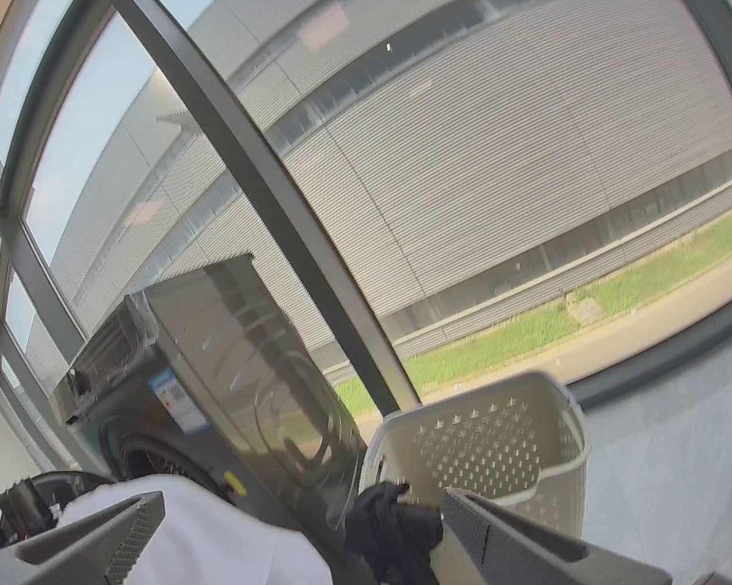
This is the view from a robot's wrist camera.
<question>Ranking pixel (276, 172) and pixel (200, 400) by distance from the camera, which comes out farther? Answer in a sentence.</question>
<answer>The more distant is pixel (276, 172).</answer>
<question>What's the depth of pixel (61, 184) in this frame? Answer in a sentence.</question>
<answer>I'd estimate 95.7 centimeters.</answer>
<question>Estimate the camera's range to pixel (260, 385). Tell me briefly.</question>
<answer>Maybe 52.5 centimeters.</answer>
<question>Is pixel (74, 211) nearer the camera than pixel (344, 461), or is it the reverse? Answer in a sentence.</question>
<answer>That's pixel (344, 461).</answer>
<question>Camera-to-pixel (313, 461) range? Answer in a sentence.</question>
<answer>It's roughly 55.6 centimeters from the lens.</answer>
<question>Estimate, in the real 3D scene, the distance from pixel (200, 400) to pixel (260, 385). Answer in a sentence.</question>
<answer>My estimate is 15.2 centimeters.</answer>
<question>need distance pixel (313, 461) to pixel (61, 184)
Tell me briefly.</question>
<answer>roughly 169.8 centimeters</answer>
